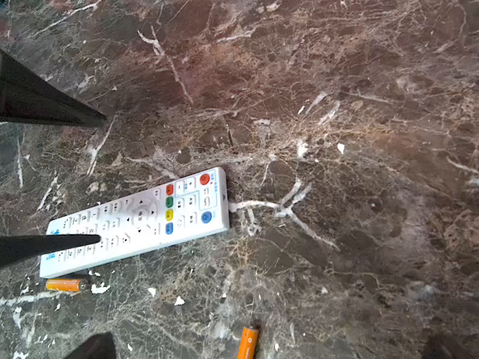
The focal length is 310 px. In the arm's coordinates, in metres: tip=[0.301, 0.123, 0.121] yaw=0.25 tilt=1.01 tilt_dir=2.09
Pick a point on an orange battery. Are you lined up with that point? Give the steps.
Orange battery: pixel (249, 332)
Where the gripper would land, going straight down: (333, 350)
Gap right in the image ~ -0.051 m
Gap up in the image ~ 0.010 m
Image right, in the arm's axes = (cos(yaw), sin(yaw)) = (cos(0.25), sin(0.25)) = (0.969, 0.247)
Image up, in the arm's axes = (-sin(yaw), cos(yaw)) = (-0.247, 0.969)
Move = gap right * image right + gap up * image up = -0.051 * (0.969, 0.247) + 0.010 * (-0.247, 0.969) = (-0.052, -0.003) m
Goal = tip + move = (0.301, 0.123) + (-0.052, -0.003) = (0.249, 0.120) m
Distance to move = sqrt((-0.052)**2 + (-0.003)**2) = 0.052 m
Lined up (within 0.02 m)? 0.052 >= 0.02, so no
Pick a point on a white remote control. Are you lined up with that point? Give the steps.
White remote control: pixel (176, 212)
Where the gripper would land, going straight down: (333, 350)
Gap right in the image ~ -0.112 m
Gap up in the image ~ 0.092 m
Image right, in the arm's axes = (cos(yaw), sin(yaw)) = (cos(0.25), sin(0.25)) = (0.969, 0.247)
Image up, in the arm's axes = (-sin(yaw), cos(yaw)) = (-0.247, 0.969)
Move = gap right * image right + gap up * image up = -0.112 * (0.969, 0.247) + 0.092 * (-0.247, 0.969) = (-0.131, 0.061) m
Goal = tip + move = (0.301, 0.123) + (-0.131, 0.061) = (0.170, 0.184) m
Distance to move = sqrt((-0.131)**2 + 0.061**2) = 0.145 m
Lined up (within 0.02 m)? 0.145 >= 0.02, so no
